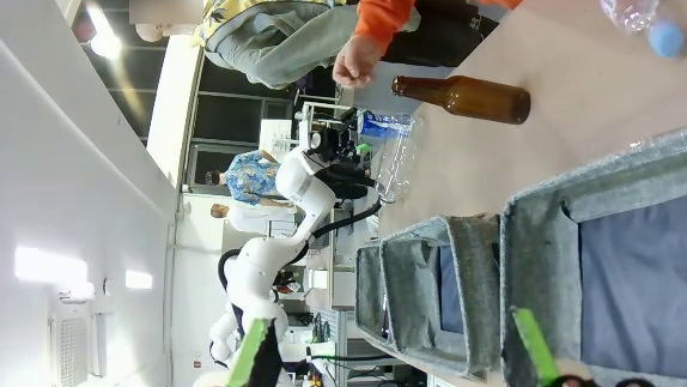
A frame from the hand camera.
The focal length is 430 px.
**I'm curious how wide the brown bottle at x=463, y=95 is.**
5.0 cm

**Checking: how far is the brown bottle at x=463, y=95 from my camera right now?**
54.4 cm

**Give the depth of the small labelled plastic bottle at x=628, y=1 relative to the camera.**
34.3 cm

